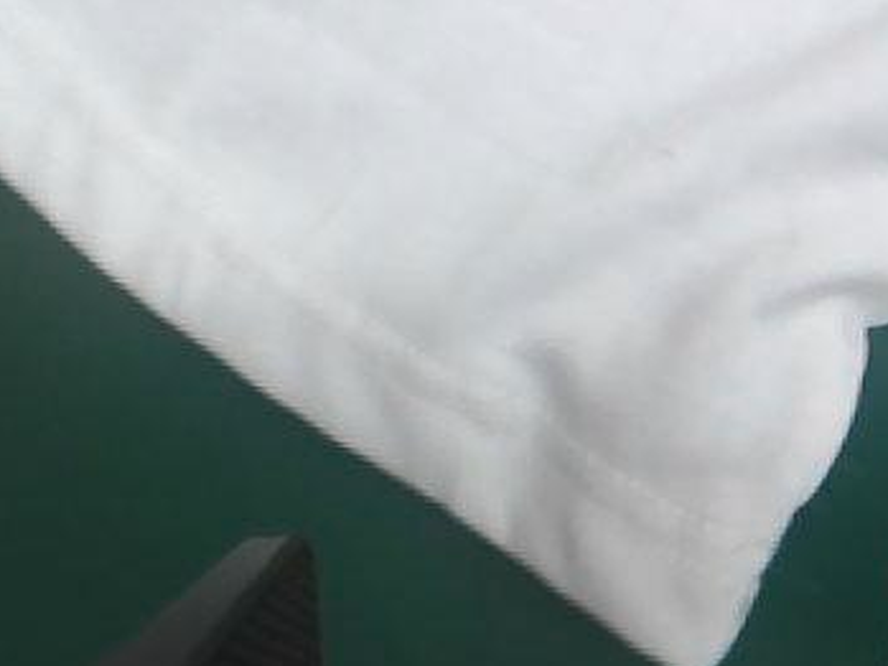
Is the gripper going to be short of the white T-shirt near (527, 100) even after moving 15 cm in the direction it points? Return a boolean. false
Is the white T-shirt rightward of where the gripper currently is? Return a boolean. false
